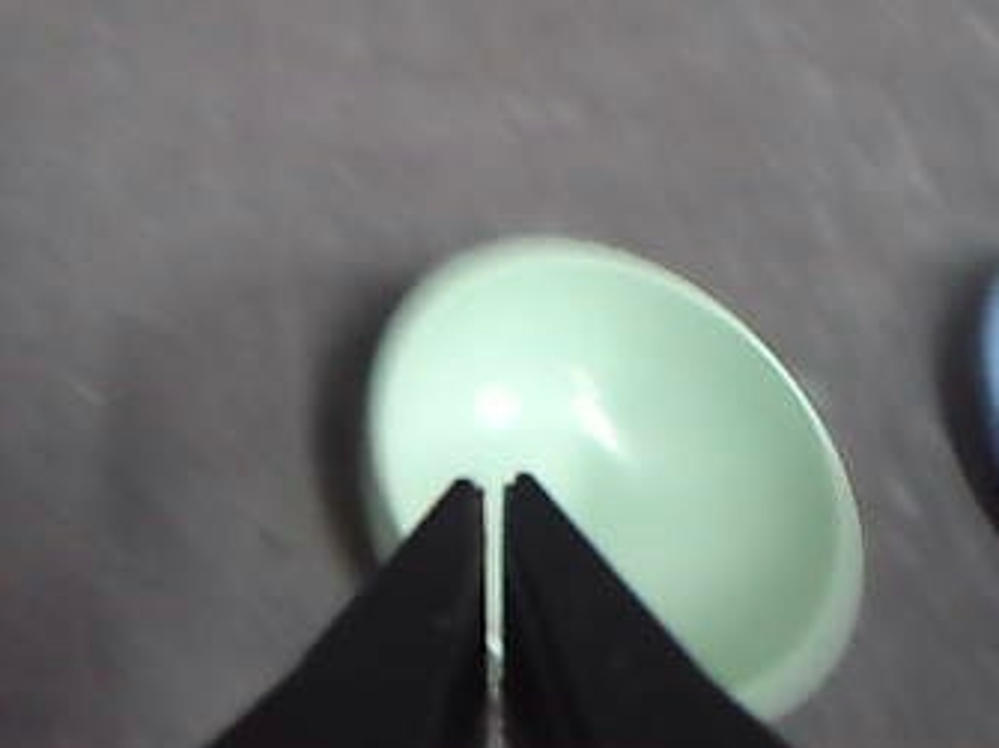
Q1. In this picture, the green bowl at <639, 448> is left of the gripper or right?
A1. right

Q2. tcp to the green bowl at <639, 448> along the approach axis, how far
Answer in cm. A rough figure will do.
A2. 25

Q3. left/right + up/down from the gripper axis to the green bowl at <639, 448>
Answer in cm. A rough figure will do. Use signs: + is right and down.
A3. (4, 14)

